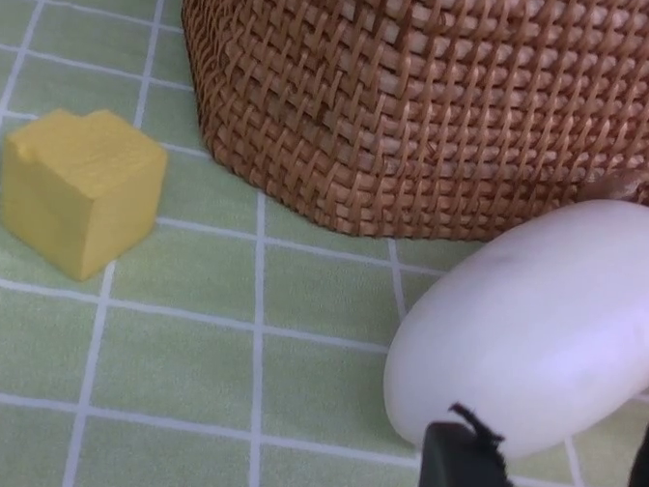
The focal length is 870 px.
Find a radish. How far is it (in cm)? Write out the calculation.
Pixel: (566, 316)
Edge pixels: (532, 219), (640, 391)
Span in pixels = √((640 - 532)² + (391 - 219)²) = 203 px
Real span ≈ 5.6 cm
Depth = focal length × real span / span in pixels = 870 × 5.6 / 203 = 24.0 cm
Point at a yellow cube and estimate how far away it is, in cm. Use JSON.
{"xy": [81, 161], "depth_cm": 25.0}
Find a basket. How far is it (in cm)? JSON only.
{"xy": [475, 65], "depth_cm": 26.0}
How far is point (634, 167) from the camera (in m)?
0.306
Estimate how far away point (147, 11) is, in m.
0.381
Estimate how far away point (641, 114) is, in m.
0.286
